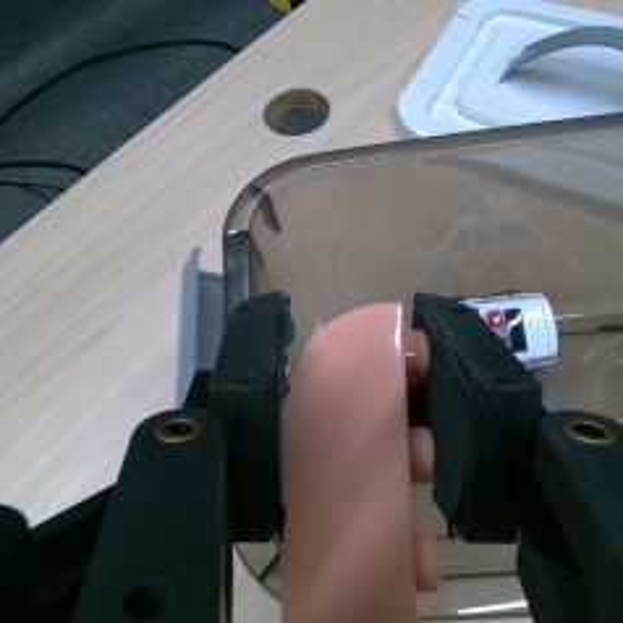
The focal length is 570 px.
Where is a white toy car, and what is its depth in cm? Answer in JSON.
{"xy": [514, 312], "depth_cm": 26.9}
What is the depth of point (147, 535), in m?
0.054
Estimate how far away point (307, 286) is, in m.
0.274
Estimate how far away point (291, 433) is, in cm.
9.1
